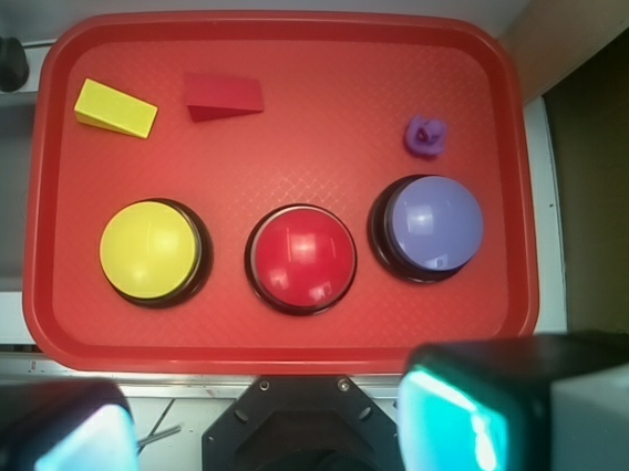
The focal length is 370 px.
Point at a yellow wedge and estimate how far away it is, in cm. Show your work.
Pixel: (114, 108)
Opposite edges: (77, 97), (150, 126)
Apparent size = √((150 − 77)² + (126 − 97)²) = 79 px
True size ≈ 6.1 cm
Depth = focal length × true size ÷ apparent size = 370 × 6.1 ÷ 79 = 28.6 cm
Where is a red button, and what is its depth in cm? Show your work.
Pixel: (301, 258)
Opposite edges: (263, 298), (340, 221)
Apparent size = √((340 − 263)² + (298 − 221)²) = 109 px
True size ≈ 8.0 cm
Depth = focal length × true size ÷ apparent size = 370 × 8.0 ÷ 109 = 27.2 cm
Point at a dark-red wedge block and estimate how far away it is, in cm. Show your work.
Pixel: (223, 96)
Opposite edges: (184, 97), (263, 97)
Apparent size = 263 − 184 = 79 px
True size ≈ 6.4 cm
Depth = focal length × true size ÷ apparent size = 370 × 6.4 ÷ 79 = 30.0 cm
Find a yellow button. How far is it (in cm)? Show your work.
Pixel: (148, 249)
Opposite edges: (100, 250), (198, 250)
Apparent size = 198 − 100 = 98 px
True size ≈ 7.1 cm
Depth = focal length × true size ÷ apparent size = 370 × 7.1 ÷ 98 = 26.8 cm
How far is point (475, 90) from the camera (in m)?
0.304
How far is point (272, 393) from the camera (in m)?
0.275
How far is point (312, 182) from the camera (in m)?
0.297
